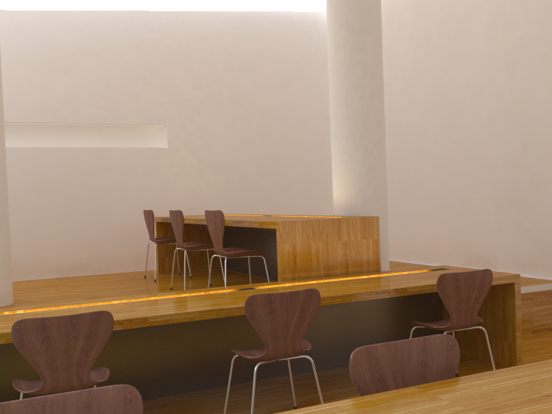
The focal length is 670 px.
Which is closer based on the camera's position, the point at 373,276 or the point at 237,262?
the point at 373,276

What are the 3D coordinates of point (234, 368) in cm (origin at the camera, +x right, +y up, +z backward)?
(-26, -99, -409)

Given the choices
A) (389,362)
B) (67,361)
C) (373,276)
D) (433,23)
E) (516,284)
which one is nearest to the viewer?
(389,362)

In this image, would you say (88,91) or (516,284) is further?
(88,91)

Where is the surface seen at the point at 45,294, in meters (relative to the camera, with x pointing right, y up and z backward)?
(-1.99, -0.76, -5.92)

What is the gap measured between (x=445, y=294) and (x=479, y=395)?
192 cm

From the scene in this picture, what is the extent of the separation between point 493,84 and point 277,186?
312cm

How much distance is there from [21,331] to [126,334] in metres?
1.20

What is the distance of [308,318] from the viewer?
10.5 ft

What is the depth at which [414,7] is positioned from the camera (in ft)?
23.1

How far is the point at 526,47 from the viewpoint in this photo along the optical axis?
563 cm

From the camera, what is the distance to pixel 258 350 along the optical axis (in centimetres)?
335

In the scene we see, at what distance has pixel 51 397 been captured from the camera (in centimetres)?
157

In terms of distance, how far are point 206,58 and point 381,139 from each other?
3.45 metres

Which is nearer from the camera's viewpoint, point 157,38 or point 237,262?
point 237,262

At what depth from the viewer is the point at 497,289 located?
4.22m

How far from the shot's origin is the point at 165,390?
3921 mm

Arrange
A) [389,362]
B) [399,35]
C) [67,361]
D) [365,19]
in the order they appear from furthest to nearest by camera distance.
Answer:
1. [399,35]
2. [365,19]
3. [67,361]
4. [389,362]

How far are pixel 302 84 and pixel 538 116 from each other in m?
3.54

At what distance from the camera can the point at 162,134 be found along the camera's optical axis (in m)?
7.89

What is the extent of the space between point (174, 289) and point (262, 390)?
2091 millimetres

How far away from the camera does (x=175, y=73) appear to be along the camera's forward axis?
7771mm

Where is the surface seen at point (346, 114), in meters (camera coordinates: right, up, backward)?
(0.54, 0.70, -5.08)
